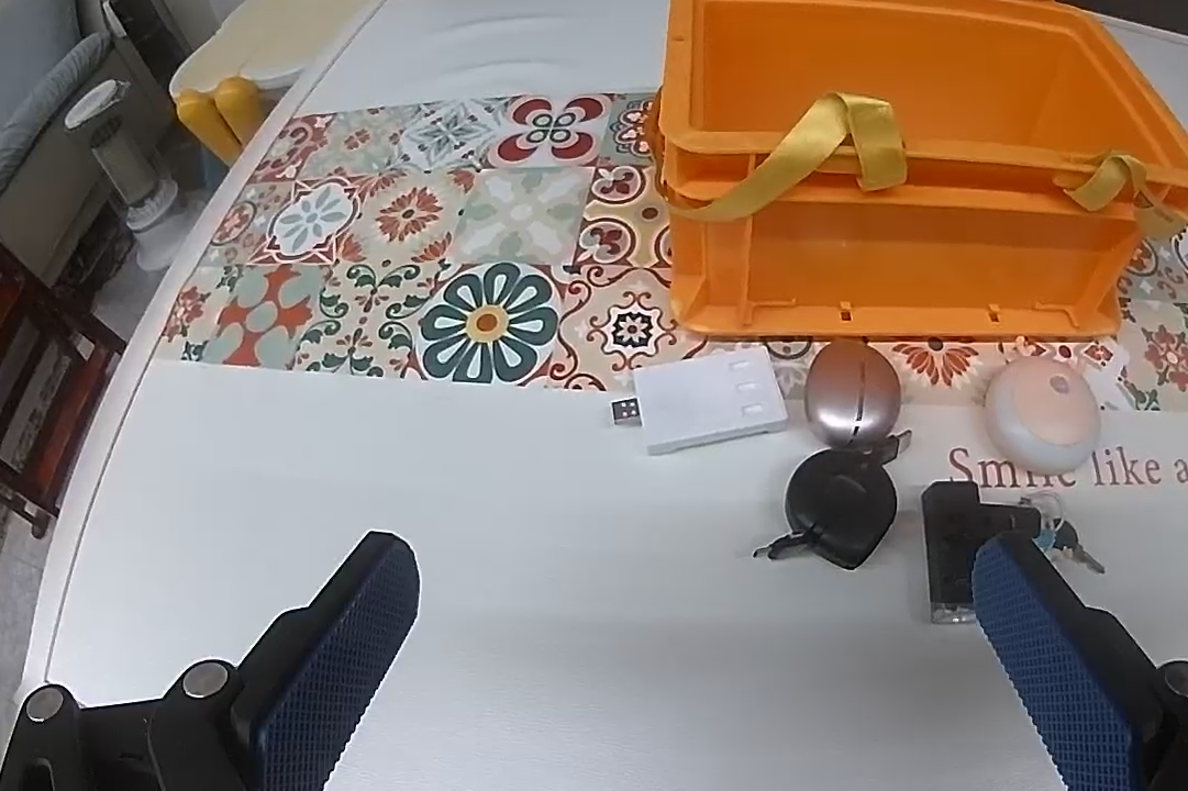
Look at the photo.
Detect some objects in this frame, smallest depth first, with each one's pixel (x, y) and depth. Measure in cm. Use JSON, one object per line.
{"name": "black car key", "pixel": [957, 523], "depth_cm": 30.9}
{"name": "black car key", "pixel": [840, 504], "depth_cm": 31.6}
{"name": "pink round device", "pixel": [1042, 414], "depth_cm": 32.9}
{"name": "rose gold computer mouse", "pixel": [852, 396], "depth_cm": 34.3}
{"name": "white USB device", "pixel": [733, 393], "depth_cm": 36.1}

